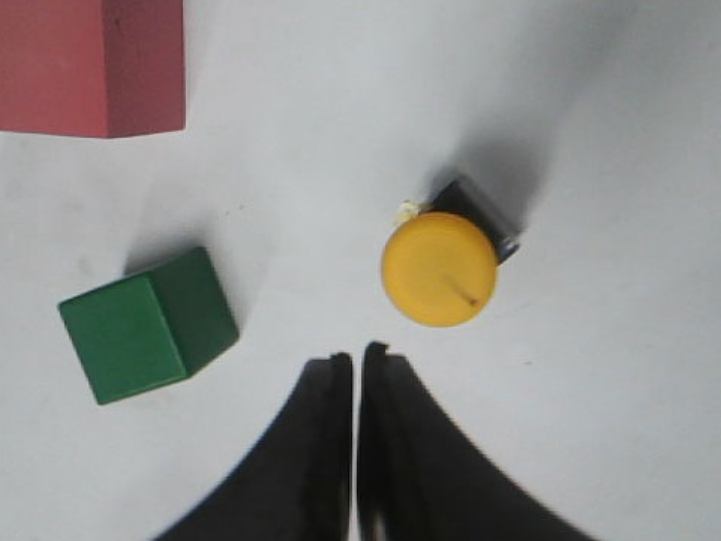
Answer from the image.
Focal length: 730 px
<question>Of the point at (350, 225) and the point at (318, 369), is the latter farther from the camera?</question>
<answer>no</answer>
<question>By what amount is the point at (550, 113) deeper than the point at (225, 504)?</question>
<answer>about 20.6 cm</answer>
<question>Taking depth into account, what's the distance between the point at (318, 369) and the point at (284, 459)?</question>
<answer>about 3.0 cm</answer>
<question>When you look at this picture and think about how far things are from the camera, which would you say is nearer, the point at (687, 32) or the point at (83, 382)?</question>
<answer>the point at (687, 32)</answer>
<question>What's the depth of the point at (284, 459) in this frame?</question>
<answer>about 8.6 cm</answer>
